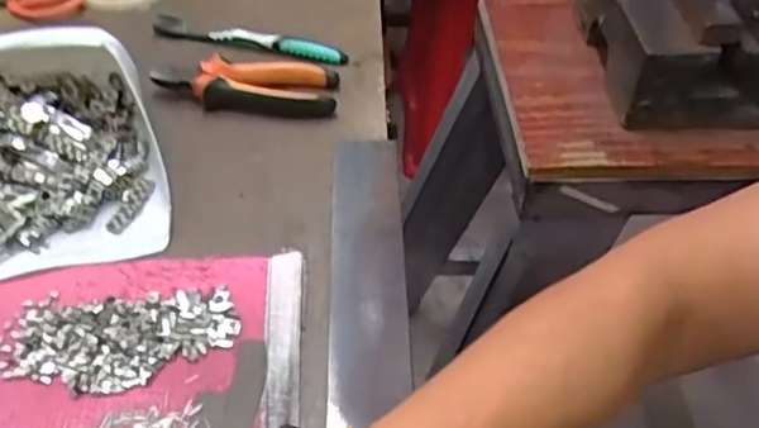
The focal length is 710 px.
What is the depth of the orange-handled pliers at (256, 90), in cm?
59.5
